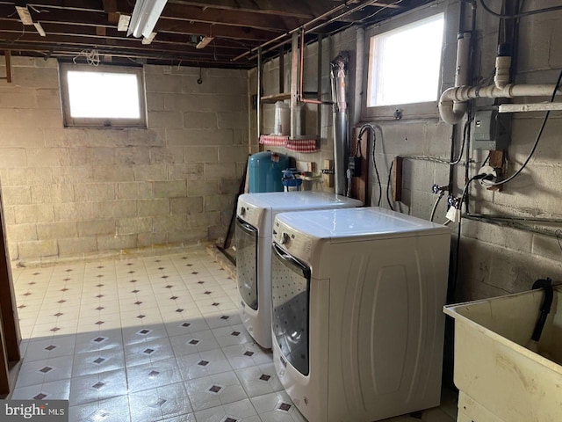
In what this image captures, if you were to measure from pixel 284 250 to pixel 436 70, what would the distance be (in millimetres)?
1410

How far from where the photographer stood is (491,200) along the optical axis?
2.12m

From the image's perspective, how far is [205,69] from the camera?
5.14 meters

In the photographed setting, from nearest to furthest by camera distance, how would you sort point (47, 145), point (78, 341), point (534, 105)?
point (534, 105)
point (78, 341)
point (47, 145)

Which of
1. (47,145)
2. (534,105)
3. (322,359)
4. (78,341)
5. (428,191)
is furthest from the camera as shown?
(47,145)

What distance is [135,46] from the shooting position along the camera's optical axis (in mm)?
4176

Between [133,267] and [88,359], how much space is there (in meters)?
2.01

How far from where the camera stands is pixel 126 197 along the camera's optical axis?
5.03 metres

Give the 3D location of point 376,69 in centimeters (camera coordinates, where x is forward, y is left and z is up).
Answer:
(301, -69, 103)

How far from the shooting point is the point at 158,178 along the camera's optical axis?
512cm

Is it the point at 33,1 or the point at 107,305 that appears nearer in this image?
the point at 33,1

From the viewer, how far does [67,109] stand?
469cm

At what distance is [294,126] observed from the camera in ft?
11.6

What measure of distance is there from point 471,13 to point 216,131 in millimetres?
3646

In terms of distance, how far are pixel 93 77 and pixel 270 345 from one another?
3.78m

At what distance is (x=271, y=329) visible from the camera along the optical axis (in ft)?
8.83

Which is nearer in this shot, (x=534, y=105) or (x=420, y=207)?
(x=534, y=105)

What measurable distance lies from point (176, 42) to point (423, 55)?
2412mm

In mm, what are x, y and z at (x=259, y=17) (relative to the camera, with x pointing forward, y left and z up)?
(3209, 167, 1505)

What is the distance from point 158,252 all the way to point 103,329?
2.07 metres

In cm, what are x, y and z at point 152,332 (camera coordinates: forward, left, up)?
(315, 98, -93)

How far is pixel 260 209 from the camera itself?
2.68 m

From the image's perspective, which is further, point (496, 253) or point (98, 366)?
point (98, 366)
